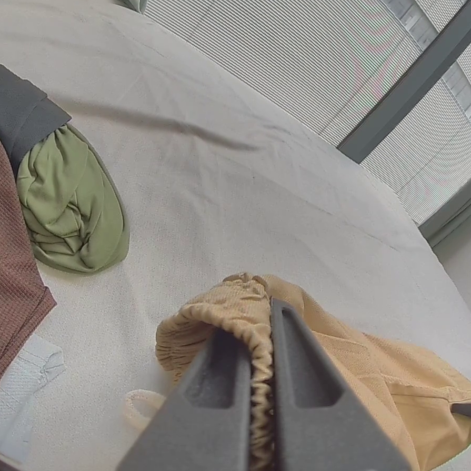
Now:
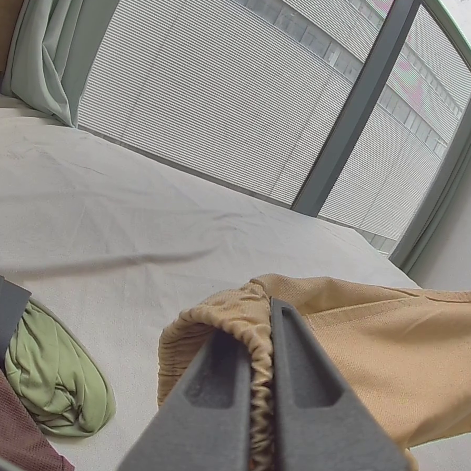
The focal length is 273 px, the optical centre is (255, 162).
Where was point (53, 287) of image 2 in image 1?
[94, 125]
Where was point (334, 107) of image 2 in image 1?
[403, 64]
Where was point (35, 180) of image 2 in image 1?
[96, 40]
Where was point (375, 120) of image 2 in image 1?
[436, 96]
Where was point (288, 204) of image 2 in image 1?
[335, 143]
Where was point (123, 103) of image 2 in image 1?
[193, 4]
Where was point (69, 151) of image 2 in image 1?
[132, 31]
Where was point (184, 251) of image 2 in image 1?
[230, 142]
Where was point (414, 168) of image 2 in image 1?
[463, 154]
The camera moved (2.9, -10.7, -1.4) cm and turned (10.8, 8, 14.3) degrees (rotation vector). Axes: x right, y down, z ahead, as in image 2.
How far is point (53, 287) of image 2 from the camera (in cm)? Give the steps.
In image 1: (94, 125)
Lens distortion: too large to triangulate
Estimated depth: about 30.6 cm
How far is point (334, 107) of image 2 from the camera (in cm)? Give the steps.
In image 1: (403, 64)
Lens distortion: too large to triangulate
Estimated depth: about 151.4 cm
